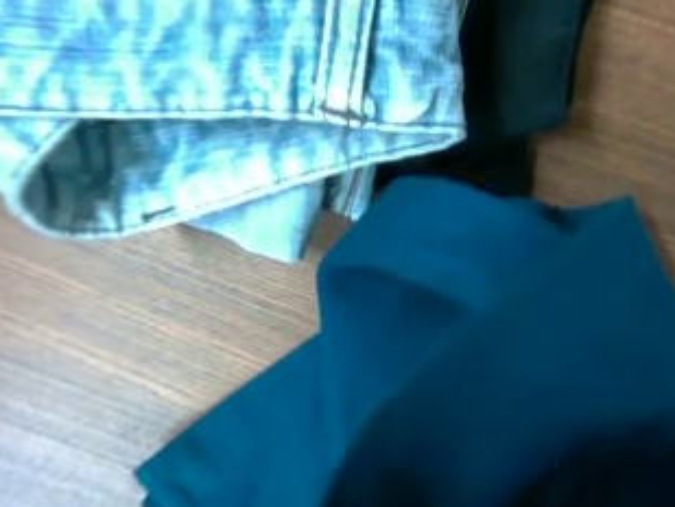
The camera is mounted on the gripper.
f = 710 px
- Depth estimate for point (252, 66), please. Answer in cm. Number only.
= 19.0
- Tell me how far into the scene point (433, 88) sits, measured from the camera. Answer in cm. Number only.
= 19.1
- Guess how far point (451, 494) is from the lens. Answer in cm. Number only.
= 24.1
